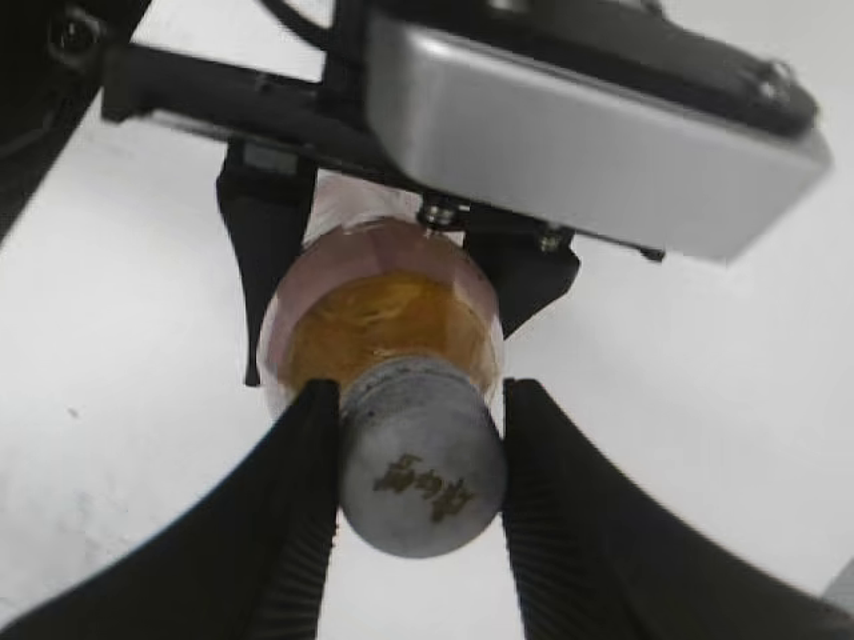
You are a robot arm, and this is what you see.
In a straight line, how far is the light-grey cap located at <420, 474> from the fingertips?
About 16 mm straight-line.
